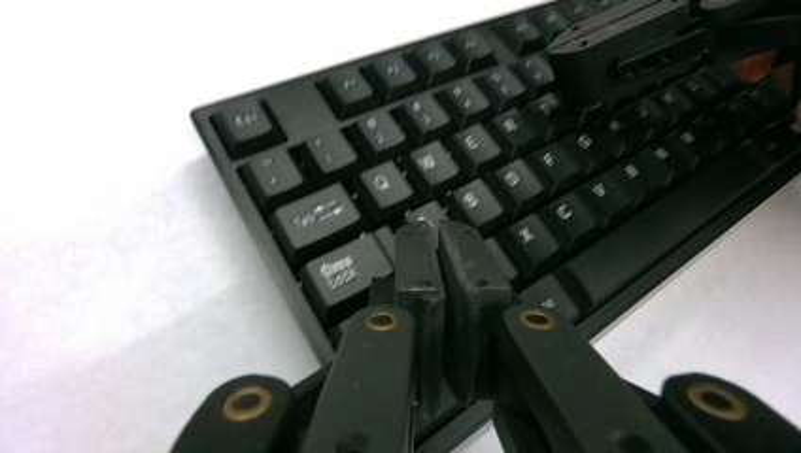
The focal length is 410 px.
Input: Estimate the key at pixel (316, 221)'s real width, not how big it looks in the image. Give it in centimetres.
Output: 1.8
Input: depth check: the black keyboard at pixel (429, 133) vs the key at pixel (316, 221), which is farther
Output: black keyboard
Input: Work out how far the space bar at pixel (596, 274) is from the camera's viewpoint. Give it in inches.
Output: 5.2
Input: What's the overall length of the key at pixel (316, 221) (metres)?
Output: 0.025
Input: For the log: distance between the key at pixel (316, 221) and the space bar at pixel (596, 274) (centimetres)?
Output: 9.0
